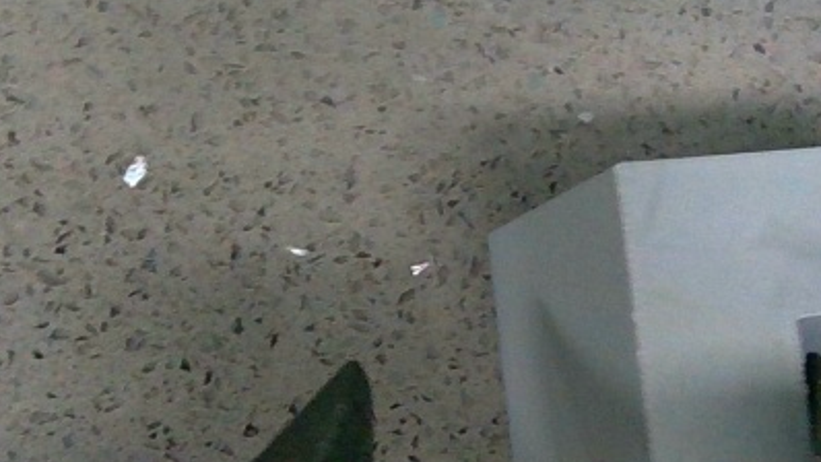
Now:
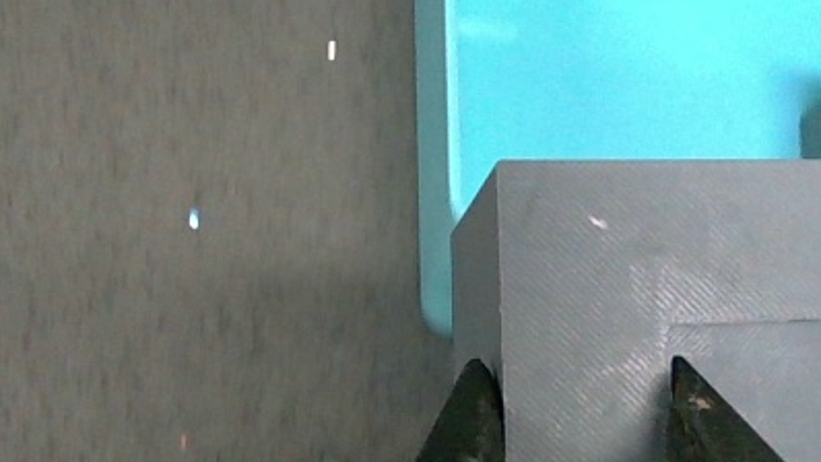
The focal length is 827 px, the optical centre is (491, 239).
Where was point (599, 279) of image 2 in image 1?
moved
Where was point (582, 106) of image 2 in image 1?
out of view
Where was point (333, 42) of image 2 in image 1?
out of view
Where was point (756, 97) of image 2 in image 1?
out of view
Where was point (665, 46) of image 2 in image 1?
out of view
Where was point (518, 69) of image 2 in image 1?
out of view
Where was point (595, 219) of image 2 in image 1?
moved
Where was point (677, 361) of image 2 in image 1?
on the gripper
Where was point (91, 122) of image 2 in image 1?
out of view
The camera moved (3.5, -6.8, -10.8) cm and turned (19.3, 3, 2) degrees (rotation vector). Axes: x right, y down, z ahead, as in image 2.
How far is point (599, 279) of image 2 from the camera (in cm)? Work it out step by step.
Match in image 1: it moved, so can't triangulate
Depth by eye ≈ 9.4 cm
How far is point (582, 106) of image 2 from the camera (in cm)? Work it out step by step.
Match in image 1: out of view, so can't triangulate
Depth by eye ≈ 38.8 cm
